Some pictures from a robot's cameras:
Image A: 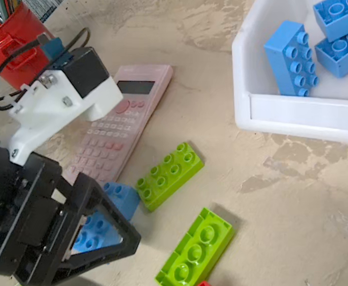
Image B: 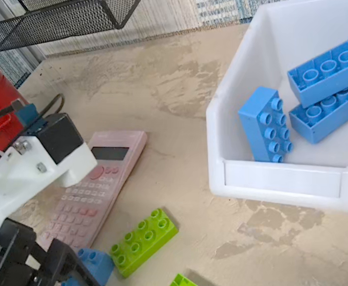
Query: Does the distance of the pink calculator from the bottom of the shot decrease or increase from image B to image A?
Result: Increase.
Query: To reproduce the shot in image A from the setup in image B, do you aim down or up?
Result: Down.
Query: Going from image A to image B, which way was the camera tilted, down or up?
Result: Up.
